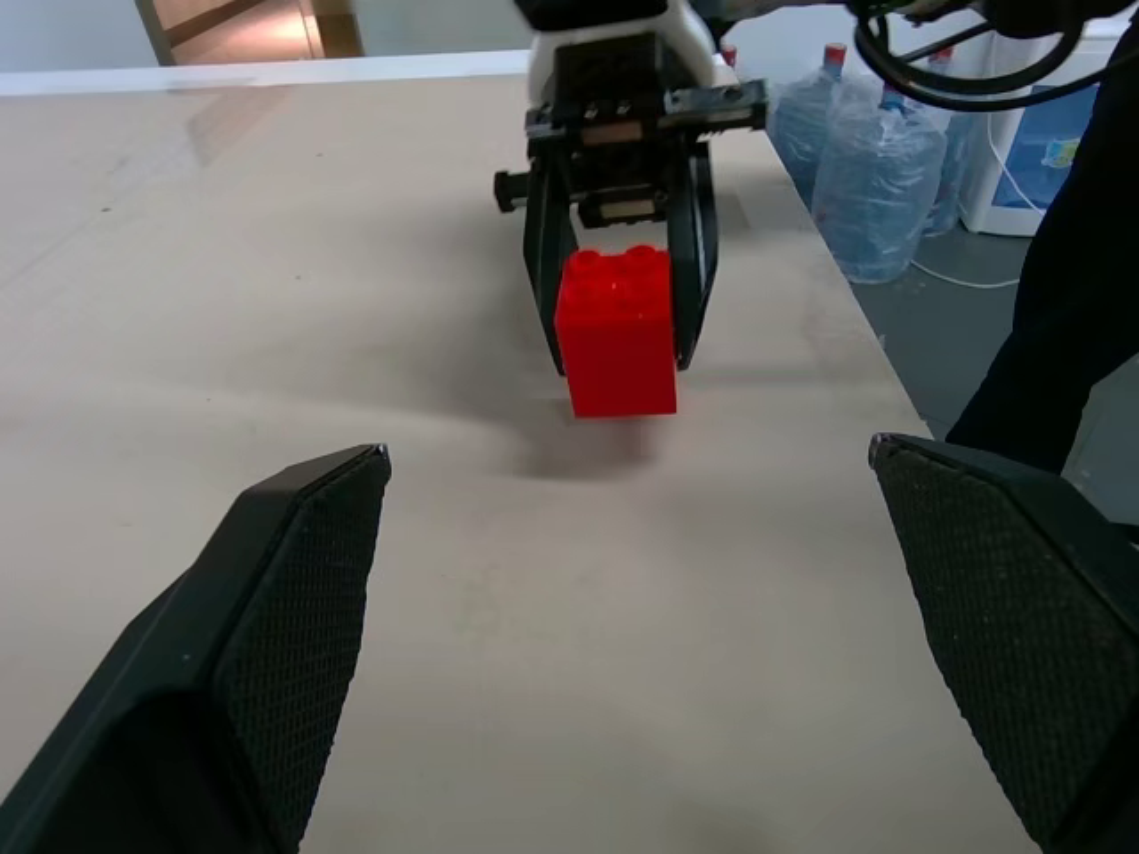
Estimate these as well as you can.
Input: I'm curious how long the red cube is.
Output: Approximately 4.5 cm.
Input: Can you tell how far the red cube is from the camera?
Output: It's 18.5 cm away.
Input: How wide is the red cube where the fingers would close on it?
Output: The red cube: about 3.0 cm.
